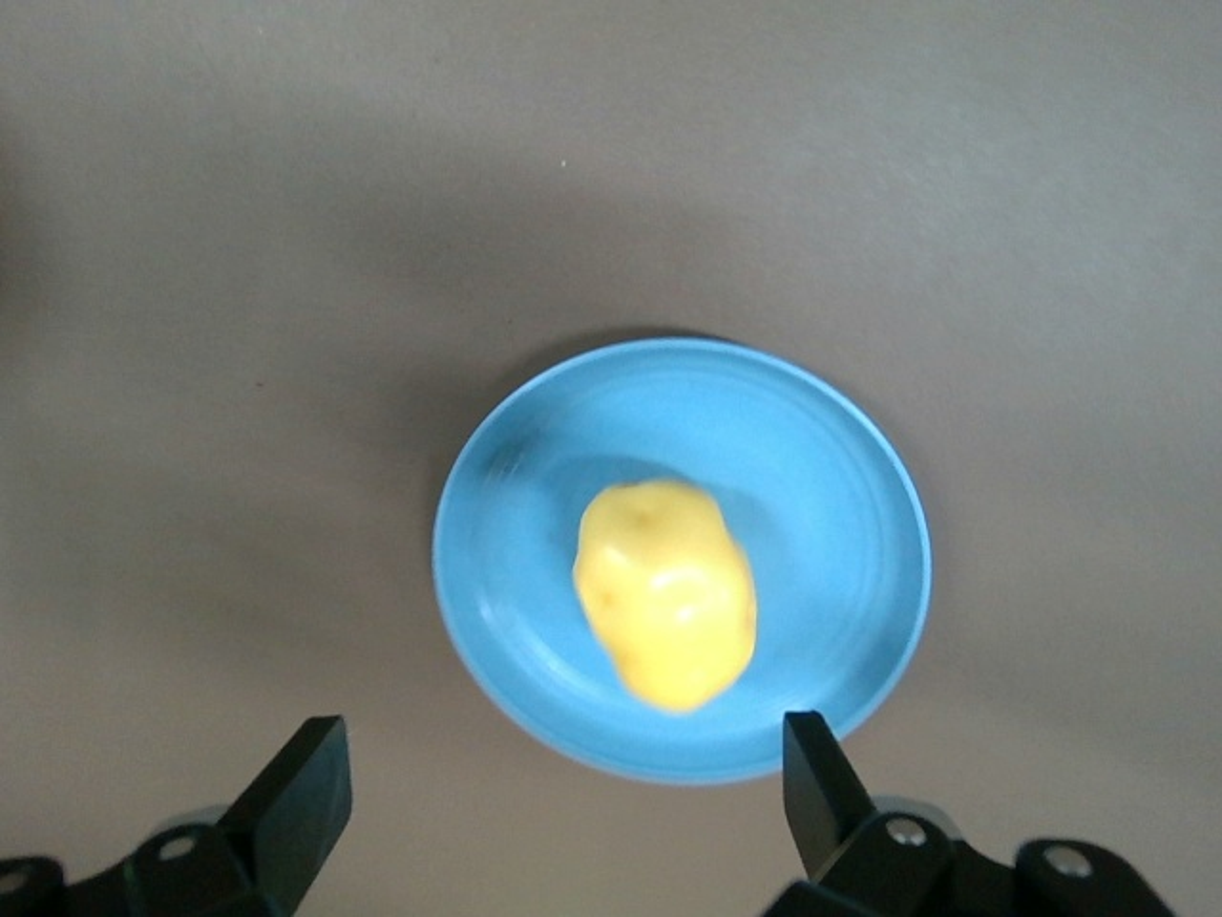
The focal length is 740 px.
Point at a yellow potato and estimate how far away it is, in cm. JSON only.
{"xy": [663, 583], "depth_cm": 25.2}
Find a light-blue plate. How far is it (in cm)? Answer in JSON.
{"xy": [812, 488], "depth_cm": 29.0}
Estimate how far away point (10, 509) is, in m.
0.35
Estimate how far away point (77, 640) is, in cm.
37.1
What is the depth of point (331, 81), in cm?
27.0
